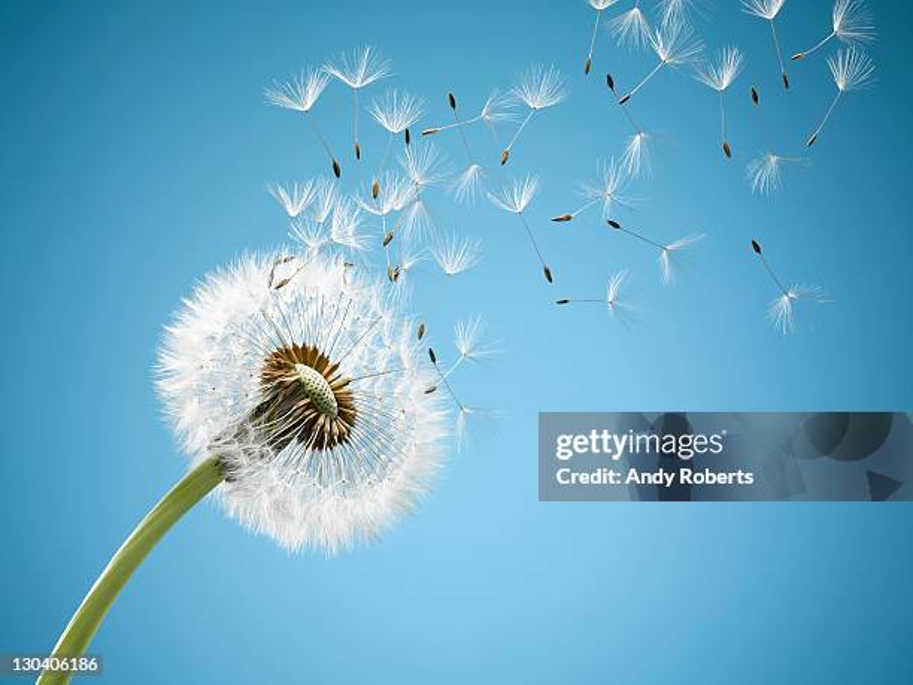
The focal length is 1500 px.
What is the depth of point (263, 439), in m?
0.202
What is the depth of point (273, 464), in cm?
20.4
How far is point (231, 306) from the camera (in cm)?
21.8
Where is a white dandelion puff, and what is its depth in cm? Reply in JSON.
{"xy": [302, 403], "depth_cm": 20.1}
